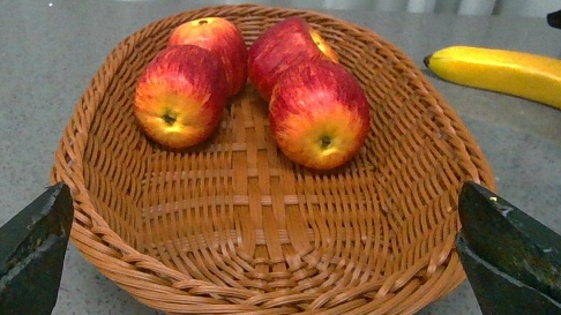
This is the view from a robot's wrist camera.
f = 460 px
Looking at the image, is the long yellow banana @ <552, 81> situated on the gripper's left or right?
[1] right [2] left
1
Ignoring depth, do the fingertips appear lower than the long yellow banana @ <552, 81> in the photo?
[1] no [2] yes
2
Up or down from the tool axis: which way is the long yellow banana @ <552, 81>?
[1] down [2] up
1
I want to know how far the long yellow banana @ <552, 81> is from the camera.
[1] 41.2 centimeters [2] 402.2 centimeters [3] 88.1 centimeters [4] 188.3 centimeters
1
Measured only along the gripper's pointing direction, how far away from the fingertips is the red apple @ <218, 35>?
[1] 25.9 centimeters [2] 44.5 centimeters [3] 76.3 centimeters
1
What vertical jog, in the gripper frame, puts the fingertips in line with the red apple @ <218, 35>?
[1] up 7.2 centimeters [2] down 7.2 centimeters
2
